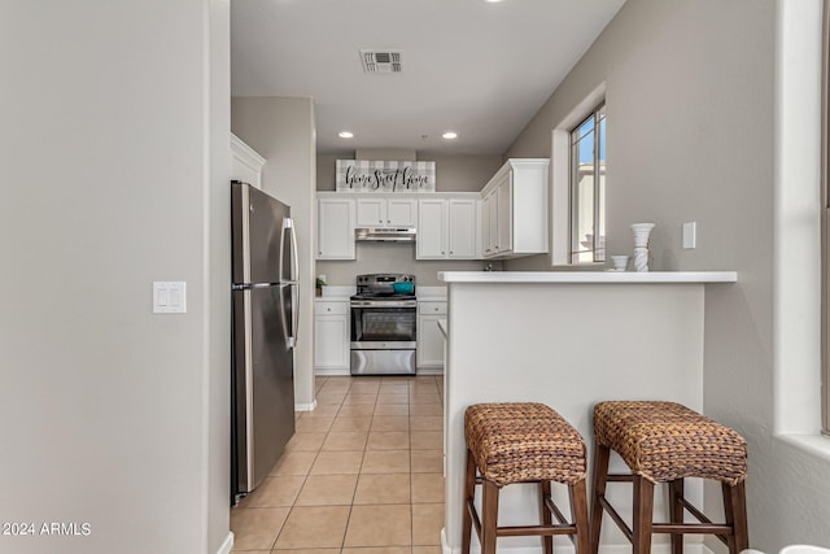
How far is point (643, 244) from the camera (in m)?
2.045
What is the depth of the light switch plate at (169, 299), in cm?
169.3
